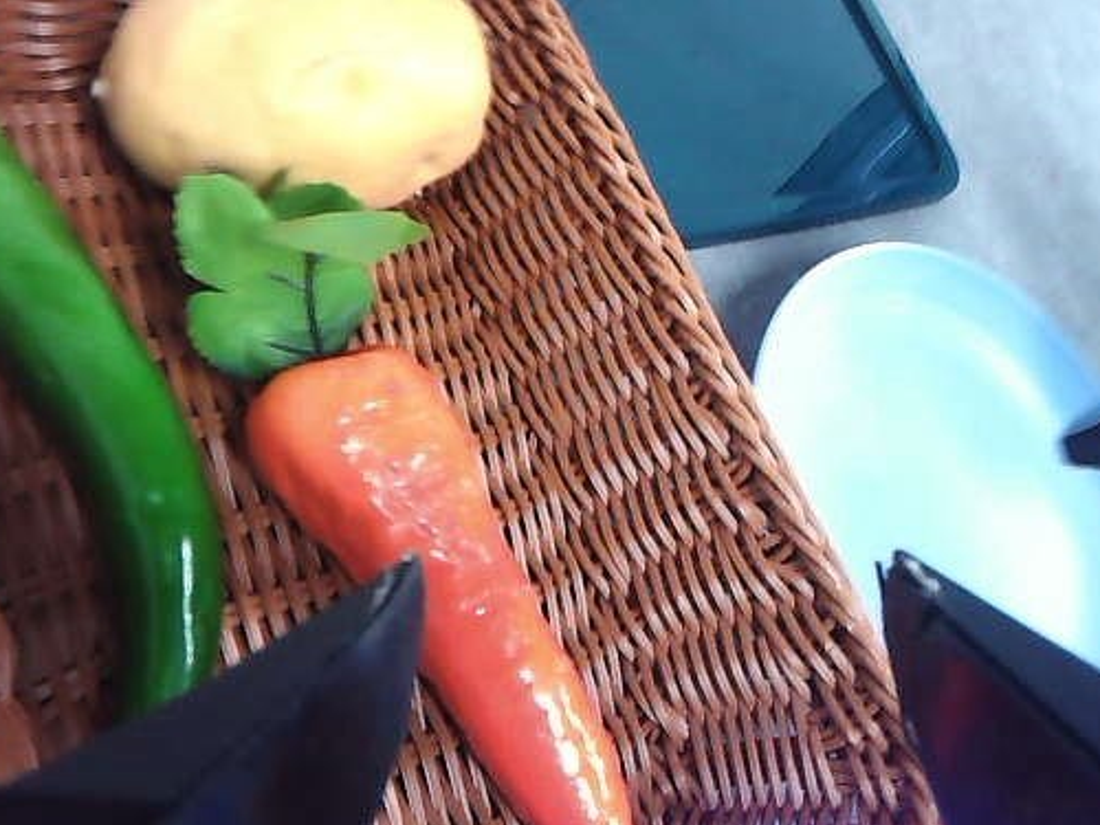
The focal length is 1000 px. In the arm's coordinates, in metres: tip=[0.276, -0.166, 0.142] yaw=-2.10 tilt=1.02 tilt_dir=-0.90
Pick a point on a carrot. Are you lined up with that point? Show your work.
Carrot: at (359, 438)
Going straight down, the gripper lands at: (370, 772)
Error right in the picture: about -0.025 m
Error up in the picture: about 0.056 m
Picture right, in the arm's axes = (cos(yaw), sin(yaw)) = (cos(-2.10), sin(-2.10)) = (-0.505, -0.863)
Picture up, in the arm's axes = (-sin(yaw), cos(yaw)) = (0.863, -0.505)
Move = error right * picture right + error up * picture up = -0.025 * (-0.505, -0.863) + 0.056 * (0.863, -0.505) = (0.061, -0.007) m
Target = tip + move = (0.276, -0.166) + (0.061, -0.007) = (0.337, -0.173) m
Length of the move = sqrt(0.061^2 + (-0.007)^2) = 0.061 m
Lined up (within 0.02 m)? 0.061 >= 0.02, so no
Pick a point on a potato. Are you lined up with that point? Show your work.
Potato: at (311, 53)
Going straight down, the gripper lands at: (370, 772)
Error right in the picture: about -0.054 m
Error up in the picture: about 0.135 m
Picture right, in the arm's axes = (cos(yaw), sin(yaw)) = (cos(-2.10), sin(-2.10)) = (-0.505, -0.863)
Picture up, in the arm's axes = (-sin(yaw), cos(yaw)) = (0.863, -0.505)
Move = error right * picture right + error up * picture up = -0.054 * (-0.505, -0.863) + 0.135 * (0.863, -0.505) = (0.144, -0.022) m
Target = tip + move = (0.276, -0.166) + (0.144, -0.022) = (0.420, -0.188) m
Length of the move = sqrt(0.144^2 + (-0.022)^2) = 0.146 m
Lined up (within 0.02 m)? 0.146 >= 0.02, so no
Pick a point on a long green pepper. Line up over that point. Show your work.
Long green pepper: at (16, 276)
Going straight down, the gripper lands at: (370, 772)
Error right in the picture: about -0.093 m
Error up in the picture: about 0.076 m
Picture right, in the arm's axes = (cos(yaw), sin(yaw)) = (cos(-2.10), sin(-2.10)) = (-0.505, -0.863)
Picture up, in the arm's axes = (-sin(yaw), cos(yaw)) = (0.863, -0.505)
Move = error right * picture right + error up * picture up = -0.093 * (-0.505, -0.863) + 0.076 * (0.863, -0.505) = (0.113, 0.042) m
Target = tip + move = (0.276, -0.166) + (0.113, 0.042) = (0.389, -0.124) m
Length of the move = sqrt(0.113^2 + 0.042^2) = 0.121 m
Already lined up (within 0.02 m)? 0.121 >= 0.02, so no
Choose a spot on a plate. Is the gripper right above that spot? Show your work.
Plate: at (920, 394)
Going straight down, the gripper lands at: (370, 772)
Error right in the picture: about 0.197 m
Error up in the picture: about 0.160 m
Picture right, in the arm's axes = (cos(yaw), sin(yaw)) = (cos(-2.10), sin(-2.10)) = (-0.505, -0.863)
Picture up, in the arm's axes = (-sin(yaw), cos(yaw)) = (0.863, -0.505)
Move = error right * picture right + error up * picture up = 0.197 * (-0.505, -0.863) + 0.160 * (0.863, -0.505) = (0.039, -0.251) m
Target = tip + move = (0.276, -0.166) + (0.039, -0.251) = (0.315, -0.417) m
Length of the move = sqrt(0.039^2 + (-0.251)^2) = 0.254 m
Lined up (within 0.02 m)? 0.254 >= 0.02, so no
